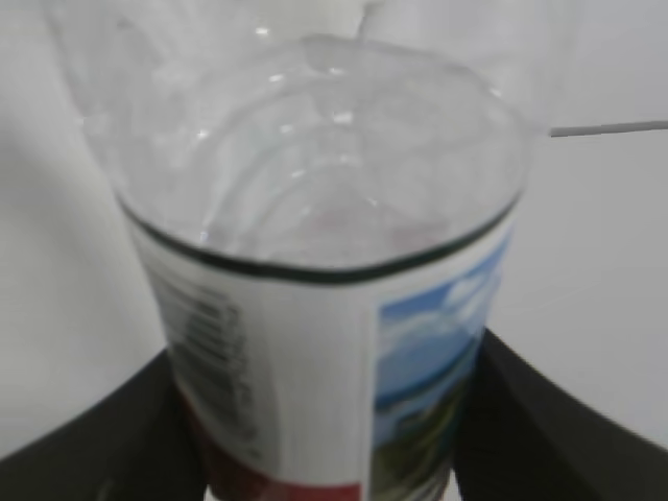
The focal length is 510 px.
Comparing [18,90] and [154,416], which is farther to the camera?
[18,90]

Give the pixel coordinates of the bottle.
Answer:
(323, 261)

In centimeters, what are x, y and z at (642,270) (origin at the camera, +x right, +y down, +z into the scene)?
(16.9, 2.2, 28.5)

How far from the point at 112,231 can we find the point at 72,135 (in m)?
0.048

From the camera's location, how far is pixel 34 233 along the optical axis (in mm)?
217

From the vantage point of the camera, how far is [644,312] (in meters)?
0.278

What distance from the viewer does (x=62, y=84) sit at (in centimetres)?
23.2

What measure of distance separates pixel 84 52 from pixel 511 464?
252 mm

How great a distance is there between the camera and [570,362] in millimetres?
274

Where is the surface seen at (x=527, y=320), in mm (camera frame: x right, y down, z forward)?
(105, 49, 282)

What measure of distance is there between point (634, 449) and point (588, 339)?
0.232 metres

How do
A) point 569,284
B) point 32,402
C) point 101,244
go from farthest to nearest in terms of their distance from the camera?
1. point 569,284
2. point 101,244
3. point 32,402

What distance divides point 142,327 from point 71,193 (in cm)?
7.7

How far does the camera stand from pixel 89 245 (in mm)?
241

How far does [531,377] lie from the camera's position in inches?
3.44

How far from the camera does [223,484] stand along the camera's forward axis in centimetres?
8.0

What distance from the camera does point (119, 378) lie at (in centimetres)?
25.2

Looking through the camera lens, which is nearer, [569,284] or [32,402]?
[32,402]

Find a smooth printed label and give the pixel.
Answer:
(312, 386)
